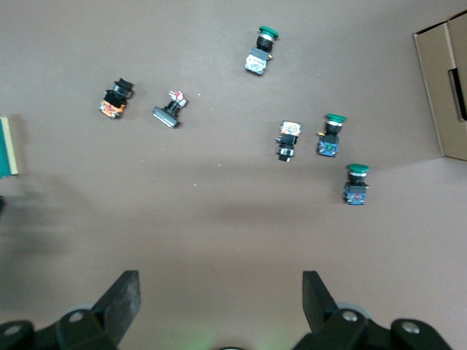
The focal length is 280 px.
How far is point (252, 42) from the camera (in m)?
0.525
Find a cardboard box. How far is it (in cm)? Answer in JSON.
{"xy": [441, 43], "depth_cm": 45.0}
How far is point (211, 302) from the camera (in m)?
0.654
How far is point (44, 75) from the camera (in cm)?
55.8
